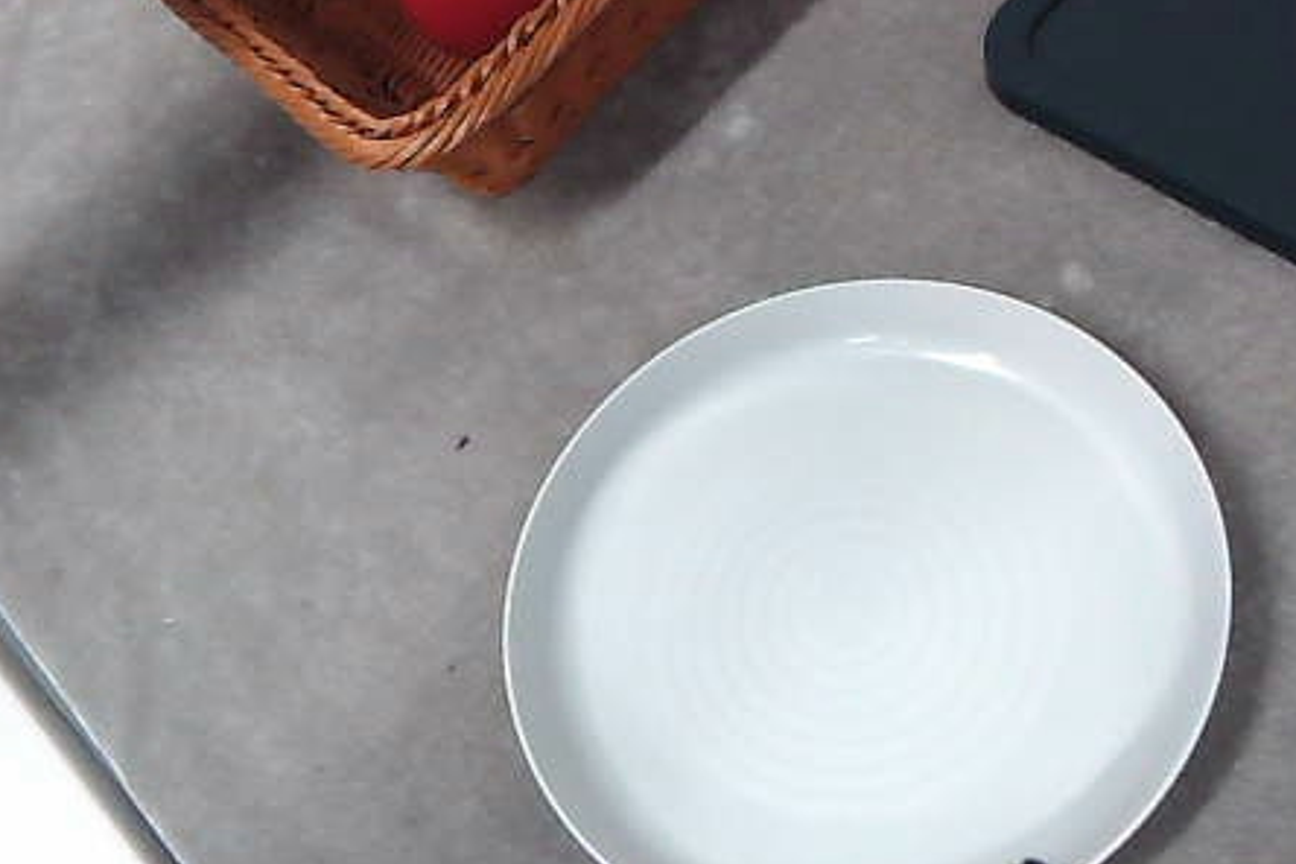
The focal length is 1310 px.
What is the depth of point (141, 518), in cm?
45.8
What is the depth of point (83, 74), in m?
0.566
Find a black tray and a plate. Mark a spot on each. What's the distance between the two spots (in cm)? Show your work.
Black tray: pixel (1291, 56), depth ≈ 36.4 cm
Plate: pixel (868, 596), depth ≈ 35.1 cm
Gap across the image ≈ 19.0 cm
Depth gap = 36.4 − 35.1 = 1.3 cm
Straight-line distance = √(gap across the image² + depth gap²) = √(19.0² + 1.3²) = 19.0 cm
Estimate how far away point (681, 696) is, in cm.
35.9
